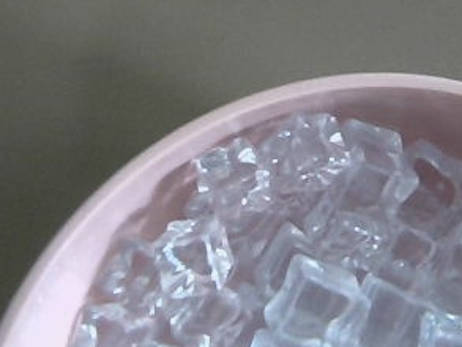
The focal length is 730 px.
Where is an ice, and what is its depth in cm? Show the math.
Position in the image: (316, 298)
Edges: (295, 341), (337, 267)
Size in the image = √((337 − 295)² + (341 − 267)²) = 85 px
True size ≈ 2.6 cm
Depth = focal length × true size ÷ size in the image = 730 × 2.6 ÷ 85 = 22.3 cm
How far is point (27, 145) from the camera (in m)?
0.268
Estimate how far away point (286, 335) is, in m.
0.224
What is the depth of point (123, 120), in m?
0.272
